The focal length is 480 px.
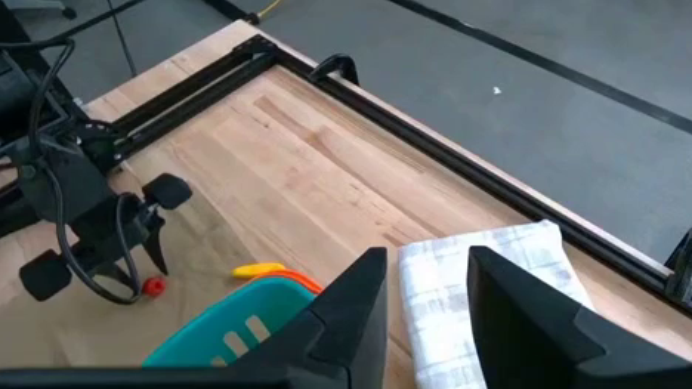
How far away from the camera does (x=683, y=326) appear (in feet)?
1.592

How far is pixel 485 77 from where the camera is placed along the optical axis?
7.311ft

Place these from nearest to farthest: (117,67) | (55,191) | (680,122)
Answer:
(55,191) < (680,122) < (117,67)

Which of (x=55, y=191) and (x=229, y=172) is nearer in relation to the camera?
(x=55, y=191)

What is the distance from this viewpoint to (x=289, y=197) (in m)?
0.690

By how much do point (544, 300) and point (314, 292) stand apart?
1.412 feet

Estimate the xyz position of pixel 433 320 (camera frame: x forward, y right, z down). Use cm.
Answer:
(51.5, 9.5, 13.5)

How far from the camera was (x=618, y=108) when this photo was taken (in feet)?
6.479

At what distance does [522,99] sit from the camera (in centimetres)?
209.6

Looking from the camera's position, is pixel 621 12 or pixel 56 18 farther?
pixel 56 18

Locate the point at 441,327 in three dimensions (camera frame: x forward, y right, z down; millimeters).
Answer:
(508, 102, 141)

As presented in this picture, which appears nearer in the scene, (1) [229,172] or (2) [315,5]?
(1) [229,172]

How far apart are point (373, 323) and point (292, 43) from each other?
8.933 feet

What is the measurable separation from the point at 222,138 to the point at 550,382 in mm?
773

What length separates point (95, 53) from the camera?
9.242 feet

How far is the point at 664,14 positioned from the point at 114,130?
268.4 cm

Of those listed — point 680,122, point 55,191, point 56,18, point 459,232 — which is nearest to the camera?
point 55,191

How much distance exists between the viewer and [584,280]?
1.758 ft

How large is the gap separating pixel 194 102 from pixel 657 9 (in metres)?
2.582

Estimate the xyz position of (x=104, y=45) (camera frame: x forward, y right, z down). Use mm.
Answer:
(2863, -1381, -859)

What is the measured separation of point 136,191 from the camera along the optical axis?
749mm

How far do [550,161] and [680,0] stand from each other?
1444 mm

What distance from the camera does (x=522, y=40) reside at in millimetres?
2371
